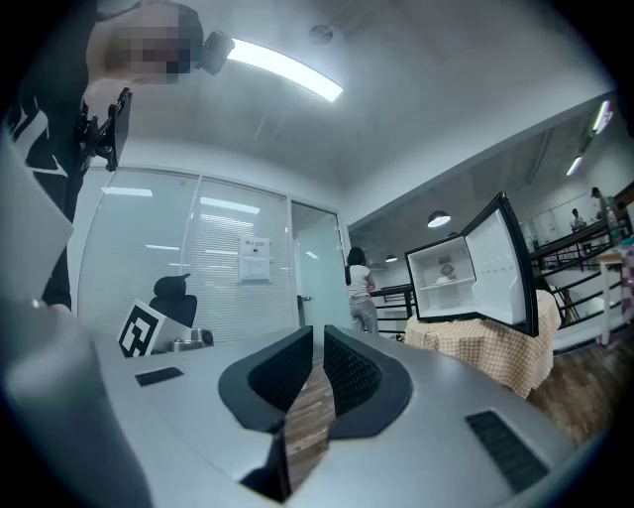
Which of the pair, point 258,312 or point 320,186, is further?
point 320,186

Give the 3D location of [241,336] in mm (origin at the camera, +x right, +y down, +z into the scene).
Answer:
(-712, 766, 1228)

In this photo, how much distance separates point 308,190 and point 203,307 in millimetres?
2070

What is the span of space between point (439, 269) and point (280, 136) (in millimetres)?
2870

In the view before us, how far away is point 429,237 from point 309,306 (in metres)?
3.775

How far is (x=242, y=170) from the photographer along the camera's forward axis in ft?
5.647

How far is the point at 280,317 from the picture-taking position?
1504 mm

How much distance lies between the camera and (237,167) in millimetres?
1692

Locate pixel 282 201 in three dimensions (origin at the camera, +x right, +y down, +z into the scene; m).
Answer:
(-0.463, -0.721, 1.947)

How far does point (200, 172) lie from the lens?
1.367 metres

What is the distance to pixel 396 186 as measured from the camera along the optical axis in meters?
1.890

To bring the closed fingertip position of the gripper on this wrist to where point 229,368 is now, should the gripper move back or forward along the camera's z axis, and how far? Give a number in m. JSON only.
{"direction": "back", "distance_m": 0.052}

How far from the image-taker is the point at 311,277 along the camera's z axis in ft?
7.002

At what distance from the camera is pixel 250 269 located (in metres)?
1.454

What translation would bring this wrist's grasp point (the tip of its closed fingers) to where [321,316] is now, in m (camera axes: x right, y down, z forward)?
(0.070, 0.824, 1.978)

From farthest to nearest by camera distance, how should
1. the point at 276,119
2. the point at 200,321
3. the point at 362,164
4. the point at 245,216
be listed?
the point at 362,164
the point at 276,119
the point at 245,216
the point at 200,321

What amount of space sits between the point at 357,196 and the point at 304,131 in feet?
4.718

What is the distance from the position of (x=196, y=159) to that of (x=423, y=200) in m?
4.392

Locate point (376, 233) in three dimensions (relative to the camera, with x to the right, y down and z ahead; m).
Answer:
(1.874, -0.675, 4.508)

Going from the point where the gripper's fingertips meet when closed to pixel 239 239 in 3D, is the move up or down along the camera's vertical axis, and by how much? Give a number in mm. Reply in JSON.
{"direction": "up", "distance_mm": 217}

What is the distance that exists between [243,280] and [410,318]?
4.954 feet

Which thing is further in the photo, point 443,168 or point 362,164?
point 362,164

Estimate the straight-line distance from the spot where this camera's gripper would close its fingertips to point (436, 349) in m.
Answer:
0.847

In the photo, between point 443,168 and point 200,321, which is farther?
point 443,168

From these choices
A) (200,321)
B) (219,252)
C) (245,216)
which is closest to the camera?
(200,321)

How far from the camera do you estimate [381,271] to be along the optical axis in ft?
15.558

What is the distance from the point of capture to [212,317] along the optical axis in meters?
1.146
